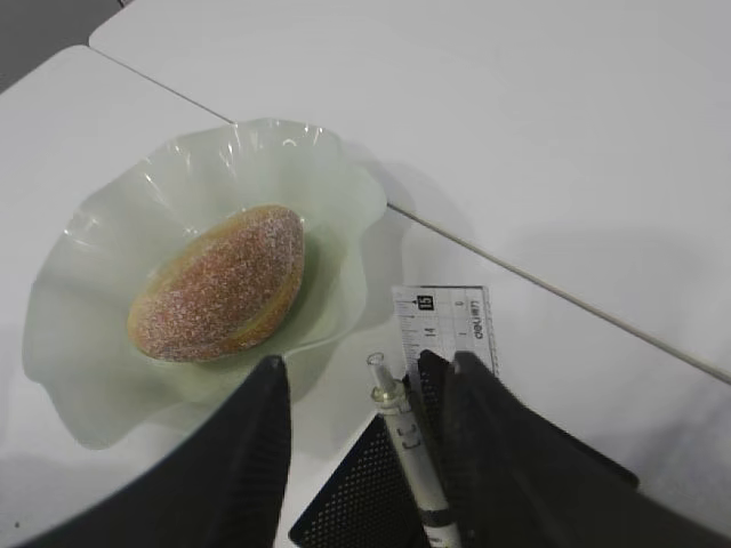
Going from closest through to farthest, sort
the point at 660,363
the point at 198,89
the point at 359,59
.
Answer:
the point at 660,363, the point at 359,59, the point at 198,89

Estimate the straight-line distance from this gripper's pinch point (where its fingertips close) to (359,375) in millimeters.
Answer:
196

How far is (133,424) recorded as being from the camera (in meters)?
0.280

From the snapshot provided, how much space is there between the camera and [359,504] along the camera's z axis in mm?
179

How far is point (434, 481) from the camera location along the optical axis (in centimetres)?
17.4

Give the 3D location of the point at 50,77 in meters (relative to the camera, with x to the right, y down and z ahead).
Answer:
(-0.370, -0.204, 0.661)

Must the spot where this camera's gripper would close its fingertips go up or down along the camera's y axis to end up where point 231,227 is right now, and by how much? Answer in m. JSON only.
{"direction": "up", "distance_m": 0.039}

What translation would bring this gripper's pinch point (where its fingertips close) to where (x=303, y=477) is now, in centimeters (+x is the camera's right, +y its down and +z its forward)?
(-3.1, 9.0, 16.6)

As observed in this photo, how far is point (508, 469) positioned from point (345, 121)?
0.398 meters

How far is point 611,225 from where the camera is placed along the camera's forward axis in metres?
0.322

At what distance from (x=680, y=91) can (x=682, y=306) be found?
6.33 inches

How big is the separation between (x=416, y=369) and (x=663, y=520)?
0.405 feet

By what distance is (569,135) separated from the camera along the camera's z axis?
371mm

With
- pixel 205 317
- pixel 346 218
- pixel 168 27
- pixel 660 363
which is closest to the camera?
pixel 660 363

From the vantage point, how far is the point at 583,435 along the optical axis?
0.856 feet

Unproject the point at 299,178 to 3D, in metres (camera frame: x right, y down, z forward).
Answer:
(-0.046, -0.049, 0.380)

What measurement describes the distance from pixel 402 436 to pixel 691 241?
0.218 metres

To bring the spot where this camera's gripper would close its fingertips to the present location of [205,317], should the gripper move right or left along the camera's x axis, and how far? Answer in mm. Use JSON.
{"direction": "left", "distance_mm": 85}

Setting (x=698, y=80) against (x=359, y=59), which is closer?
(x=698, y=80)

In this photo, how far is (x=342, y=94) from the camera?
1.549 ft

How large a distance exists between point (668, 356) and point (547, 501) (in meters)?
0.237

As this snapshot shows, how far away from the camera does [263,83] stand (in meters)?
0.516

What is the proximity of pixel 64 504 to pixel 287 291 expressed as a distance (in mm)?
171

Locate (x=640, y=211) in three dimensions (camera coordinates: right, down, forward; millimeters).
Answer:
(155, -23, 322)

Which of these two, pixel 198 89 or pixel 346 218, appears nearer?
pixel 346 218

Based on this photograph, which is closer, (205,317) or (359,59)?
(205,317)

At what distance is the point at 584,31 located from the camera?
0.428m
